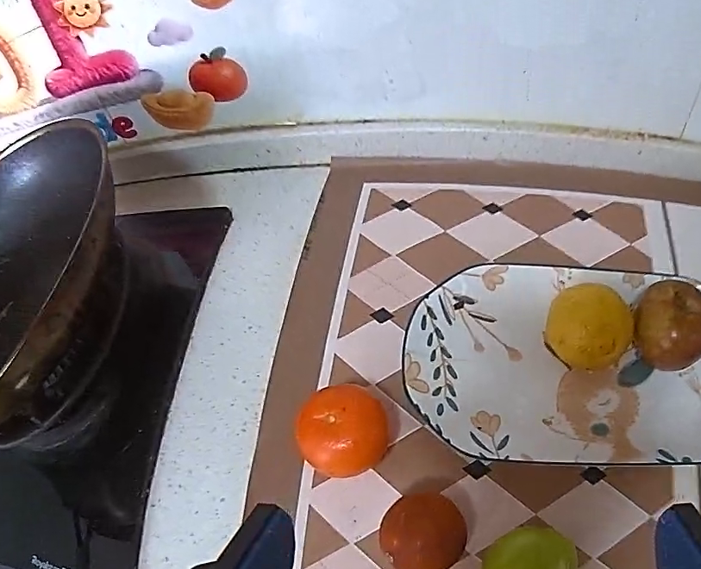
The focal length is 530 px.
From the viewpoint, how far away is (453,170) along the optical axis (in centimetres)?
50.4

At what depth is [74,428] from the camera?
1.379ft

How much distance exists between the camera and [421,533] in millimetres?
284

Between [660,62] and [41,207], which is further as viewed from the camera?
[41,207]

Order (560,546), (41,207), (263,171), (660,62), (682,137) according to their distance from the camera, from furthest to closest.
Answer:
(263,171) > (41,207) > (682,137) > (660,62) > (560,546)

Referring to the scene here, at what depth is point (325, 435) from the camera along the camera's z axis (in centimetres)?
33.2

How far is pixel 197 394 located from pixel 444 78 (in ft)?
1.129

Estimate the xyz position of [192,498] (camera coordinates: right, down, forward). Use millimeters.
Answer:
(-129, 158, 375)

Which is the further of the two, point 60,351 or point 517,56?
point 517,56

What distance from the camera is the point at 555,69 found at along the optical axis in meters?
0.408

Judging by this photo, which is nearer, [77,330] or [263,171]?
[77,330]

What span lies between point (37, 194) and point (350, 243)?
32.9 centimetres

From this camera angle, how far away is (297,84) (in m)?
0.480

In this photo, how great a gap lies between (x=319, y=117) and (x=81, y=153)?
0.232 m

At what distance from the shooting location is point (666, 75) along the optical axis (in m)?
0.376

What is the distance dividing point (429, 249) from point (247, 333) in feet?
0.567

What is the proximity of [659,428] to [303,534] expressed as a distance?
0.881 ft

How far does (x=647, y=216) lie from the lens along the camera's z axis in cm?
43.5

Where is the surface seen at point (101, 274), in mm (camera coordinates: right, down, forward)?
(-200, -14, 389)

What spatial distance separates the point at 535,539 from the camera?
10.66 inches

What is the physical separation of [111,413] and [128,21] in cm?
35.6

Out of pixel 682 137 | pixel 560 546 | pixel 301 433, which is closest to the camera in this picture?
pixel 560 546

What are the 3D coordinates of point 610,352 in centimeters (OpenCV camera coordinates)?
(17.3, 4.3, 32.1)
